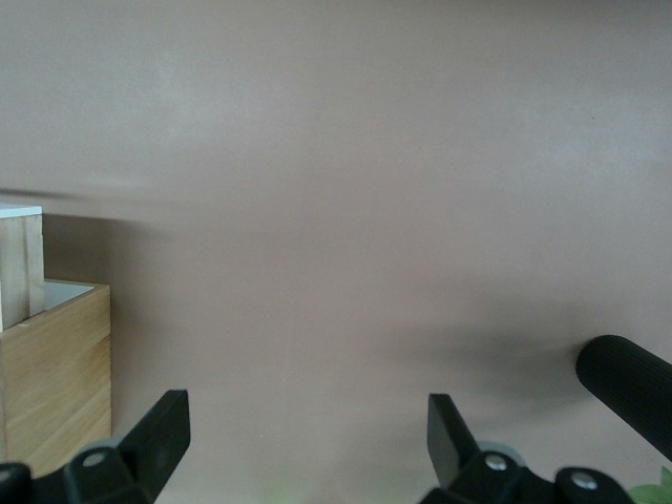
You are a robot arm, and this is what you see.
The camera is separated from the surface at (287, 282) by 58.5 centimetres.
Between the surface at (267, 483) and the surface at (652, 38), the one that comes first in depth is the surface at (652, 38).
Seen from the camera, the surface at (488, 119) lies at a depth of 54.2 centimetres.
The surface at (308, 132) lies at roughly 54.4 centimetres from the camera.
Measured from the camera, the surface at (267, 375) is 61.3 centimetres away.
The distance separating the surface at (267, 375) and the surface at (308, 132) is roughly 35.9 centimetres.
The surface at (416, 166) has a depth from the camera of 55.4 centimetres.
